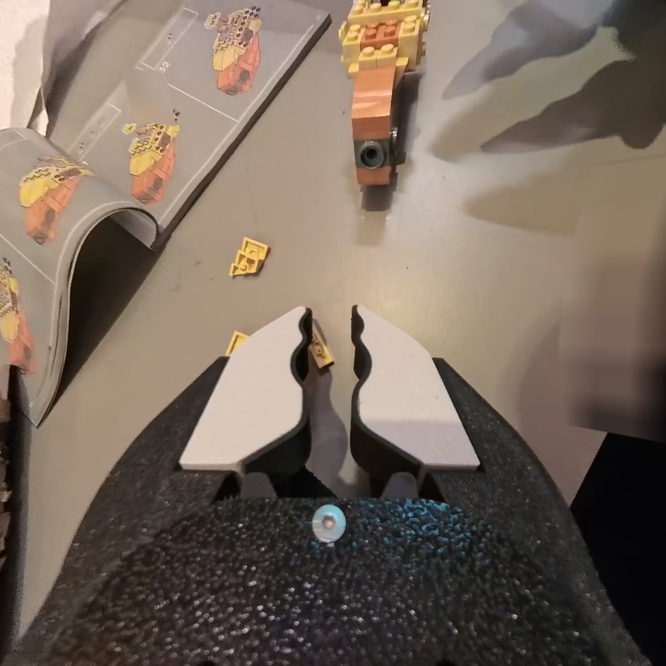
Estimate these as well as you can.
Compare the point at (143, 313) with the point at (517, 140): which one is closer to the camera? Answer: the point at (517, 140)
Depth to the point at (67, 408), please. Answer: 17.6 cm
Estimate depth: the point at (503, 80). Answer: 15.5 cm
Is the point at (86, 460) at less than 8 cm from the camera? Answer: no
For this image, determine the depth of the point at (43, 376). Answer: 17.6 cm
